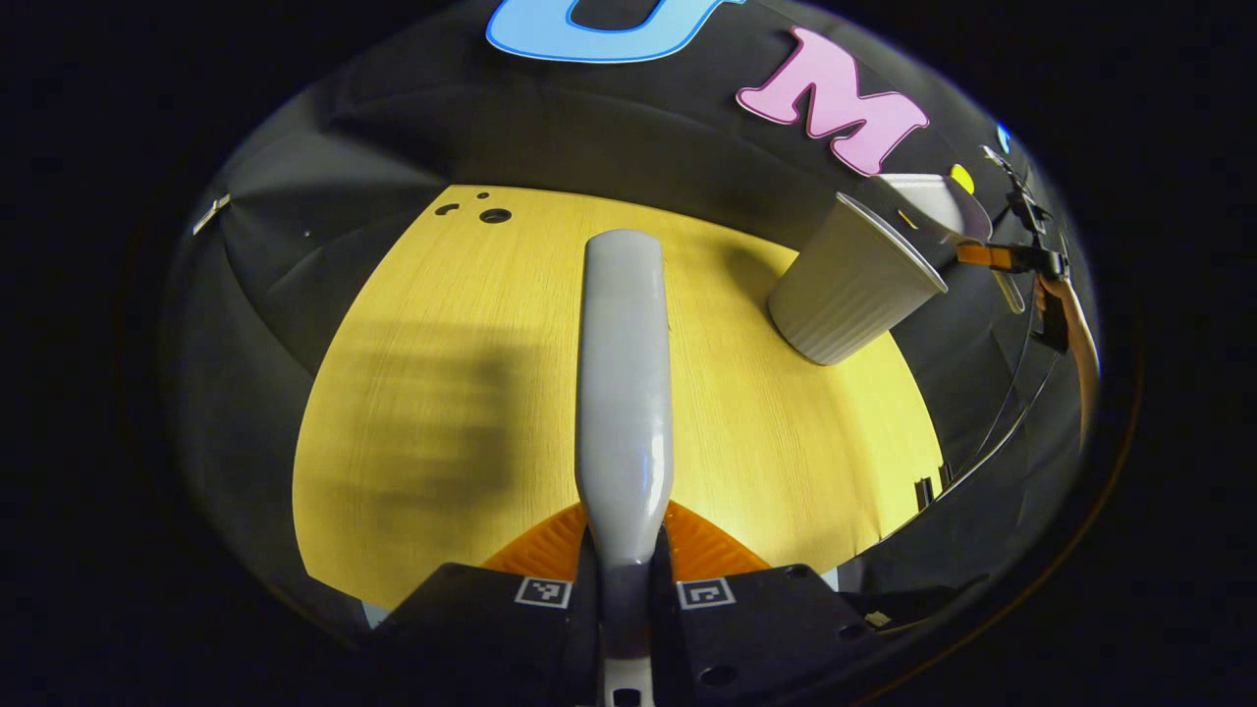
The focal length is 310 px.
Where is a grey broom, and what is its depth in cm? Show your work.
Pixel: (625, 373)
Opposite edges: (576, 468), (673, 468)
Size in pixels = 673 - 576 = 97 px
Physical size ≈ 3.3 cm
Depth = focal length × physical size / size in pixels = 310 × 3.3 / 97 = 10.5 cm
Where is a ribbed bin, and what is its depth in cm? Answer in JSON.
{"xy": [850, 290], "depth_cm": 31.8}
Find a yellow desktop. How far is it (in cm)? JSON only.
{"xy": [433, 393], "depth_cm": 25.7}
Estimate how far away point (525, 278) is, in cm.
36.5
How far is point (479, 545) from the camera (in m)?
0.194
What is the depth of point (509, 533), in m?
0.208
